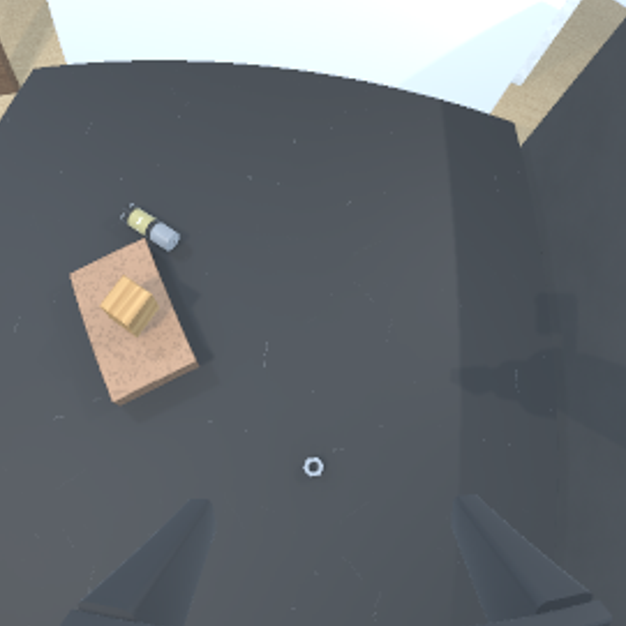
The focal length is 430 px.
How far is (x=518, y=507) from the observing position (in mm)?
378

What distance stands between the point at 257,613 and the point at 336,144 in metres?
0.52

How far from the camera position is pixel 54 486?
1.084 feet

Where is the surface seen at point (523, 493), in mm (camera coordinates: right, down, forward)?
(222, 187, 384)

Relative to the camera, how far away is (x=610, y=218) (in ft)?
1.37

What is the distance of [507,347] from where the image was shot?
441 mm

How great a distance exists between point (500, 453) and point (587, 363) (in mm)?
167

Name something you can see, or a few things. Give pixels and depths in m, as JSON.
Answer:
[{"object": "battery", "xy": [148, 227], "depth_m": 0.413}, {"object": "cube", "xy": [130, 306], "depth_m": 0.343}, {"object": "box", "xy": [118, 347], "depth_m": 0.364}]

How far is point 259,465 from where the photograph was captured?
36.6 centimetres

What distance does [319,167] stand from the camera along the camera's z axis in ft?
1.61

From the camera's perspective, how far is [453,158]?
531mm

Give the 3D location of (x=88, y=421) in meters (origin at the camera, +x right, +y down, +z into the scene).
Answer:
(-0.213, 0.097, 0.358)

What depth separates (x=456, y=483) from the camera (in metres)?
0.38

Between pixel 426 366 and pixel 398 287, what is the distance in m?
0.09
